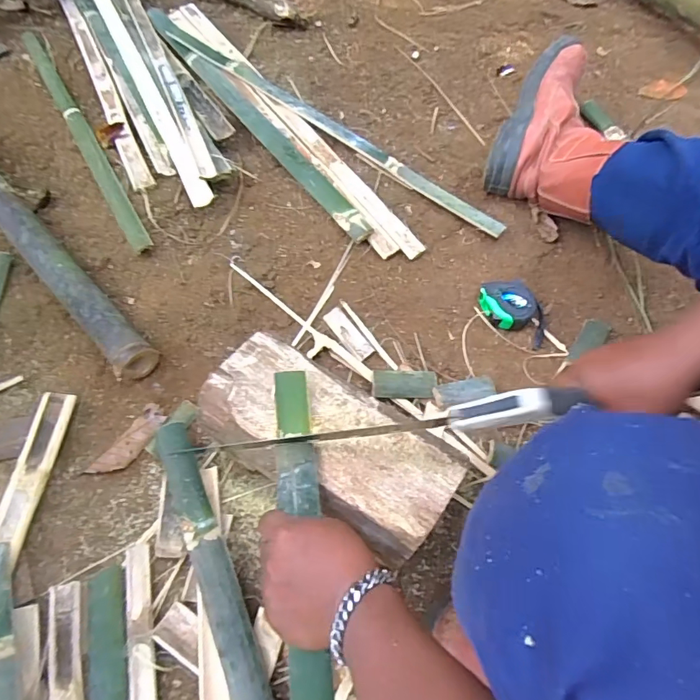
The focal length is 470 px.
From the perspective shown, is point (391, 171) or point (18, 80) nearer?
point (391, 171)

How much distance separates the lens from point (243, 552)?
54.0cm

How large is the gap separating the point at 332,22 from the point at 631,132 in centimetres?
66.7

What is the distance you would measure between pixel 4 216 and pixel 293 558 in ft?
2.211

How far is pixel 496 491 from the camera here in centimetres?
21.2

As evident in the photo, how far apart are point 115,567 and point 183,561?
73 millimetres

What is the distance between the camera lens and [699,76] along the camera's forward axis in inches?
37.04

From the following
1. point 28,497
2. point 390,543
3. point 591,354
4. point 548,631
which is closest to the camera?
point 548,631

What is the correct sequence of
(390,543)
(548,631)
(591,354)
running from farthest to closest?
(390,543) → (591,354) → (548,631)

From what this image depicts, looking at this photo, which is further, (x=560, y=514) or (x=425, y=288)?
(x=425, y=288)

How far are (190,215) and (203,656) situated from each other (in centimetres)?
59.3

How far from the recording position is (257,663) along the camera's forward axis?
1.529ft

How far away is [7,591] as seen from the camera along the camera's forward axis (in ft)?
1.576

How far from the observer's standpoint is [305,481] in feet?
1.418

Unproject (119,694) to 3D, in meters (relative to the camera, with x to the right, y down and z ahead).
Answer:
(-0.228, 0.342, 0.462)

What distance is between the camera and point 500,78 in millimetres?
906

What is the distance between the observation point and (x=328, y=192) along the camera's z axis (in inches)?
29.57

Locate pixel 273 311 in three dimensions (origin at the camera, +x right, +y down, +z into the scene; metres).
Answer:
(-0.108, -0.054, 0.663)

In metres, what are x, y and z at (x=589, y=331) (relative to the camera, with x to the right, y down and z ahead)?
(0.342, -0.027, 0.666)

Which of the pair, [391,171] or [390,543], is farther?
[391,171]

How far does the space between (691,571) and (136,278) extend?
0.709 metres

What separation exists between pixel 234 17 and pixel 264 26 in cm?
10.7

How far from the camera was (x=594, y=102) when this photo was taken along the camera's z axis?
885mm
